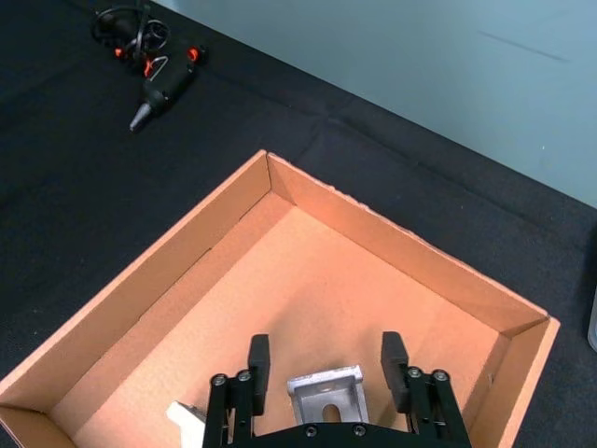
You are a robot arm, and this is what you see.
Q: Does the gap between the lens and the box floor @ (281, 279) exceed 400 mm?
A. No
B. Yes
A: A. No
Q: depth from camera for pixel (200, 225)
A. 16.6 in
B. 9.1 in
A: B. 9.1 in
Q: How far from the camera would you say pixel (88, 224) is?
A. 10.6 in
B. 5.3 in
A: A. 10.6 in
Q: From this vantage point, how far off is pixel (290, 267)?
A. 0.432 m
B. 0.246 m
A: B. 0.246 m
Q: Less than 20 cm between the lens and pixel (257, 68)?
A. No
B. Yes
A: A. No
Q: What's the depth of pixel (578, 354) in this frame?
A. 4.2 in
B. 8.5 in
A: B. 8.5 in
